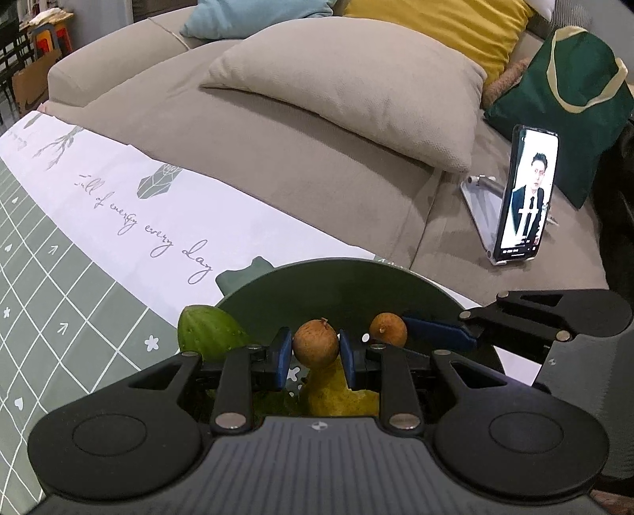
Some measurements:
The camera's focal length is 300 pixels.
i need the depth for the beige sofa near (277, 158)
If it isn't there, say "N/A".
13.3 in

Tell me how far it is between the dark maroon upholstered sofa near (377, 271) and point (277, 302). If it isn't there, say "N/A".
N/A

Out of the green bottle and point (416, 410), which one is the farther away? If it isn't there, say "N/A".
N/A

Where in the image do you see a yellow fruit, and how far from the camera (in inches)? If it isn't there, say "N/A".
(337, 391), 6.1 in

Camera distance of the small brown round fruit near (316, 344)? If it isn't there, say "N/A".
5.6 in

